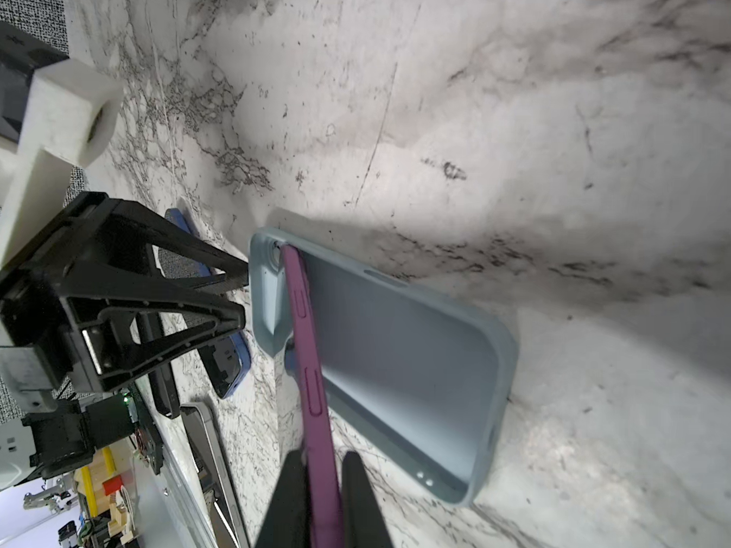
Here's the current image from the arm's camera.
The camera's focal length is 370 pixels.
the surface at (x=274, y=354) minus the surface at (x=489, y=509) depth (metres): 0.078
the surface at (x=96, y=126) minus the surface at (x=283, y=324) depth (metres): -0.064
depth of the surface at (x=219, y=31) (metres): 0.210
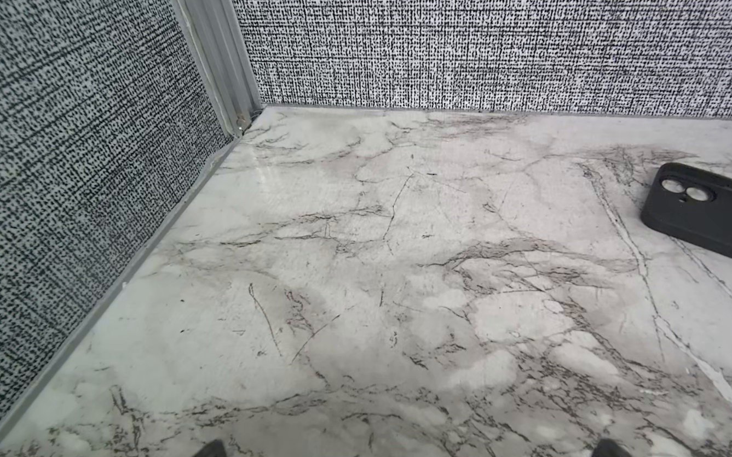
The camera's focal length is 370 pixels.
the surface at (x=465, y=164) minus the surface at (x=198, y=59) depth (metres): -0.111
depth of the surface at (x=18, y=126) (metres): 0.279
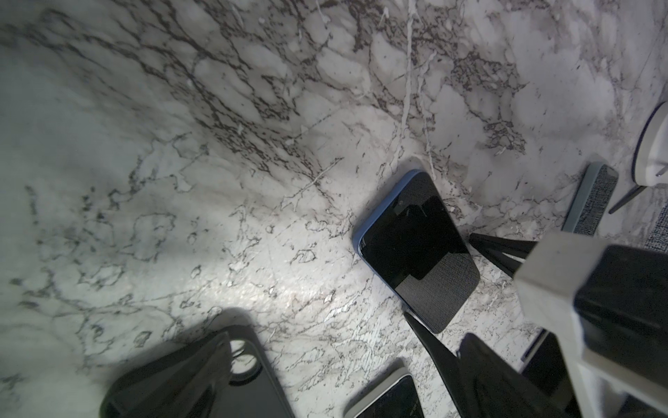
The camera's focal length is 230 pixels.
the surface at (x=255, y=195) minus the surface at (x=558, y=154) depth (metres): -0.124
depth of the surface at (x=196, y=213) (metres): 0.114
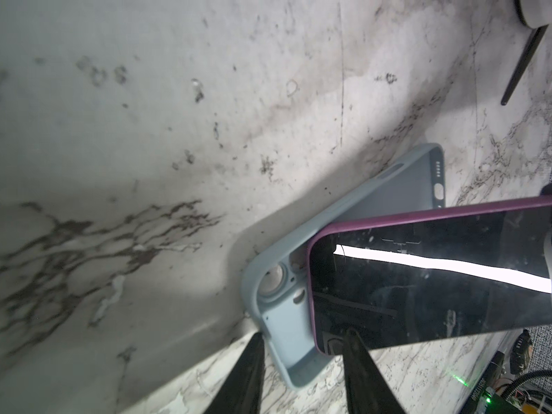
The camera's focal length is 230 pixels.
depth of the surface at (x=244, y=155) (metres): 0.089
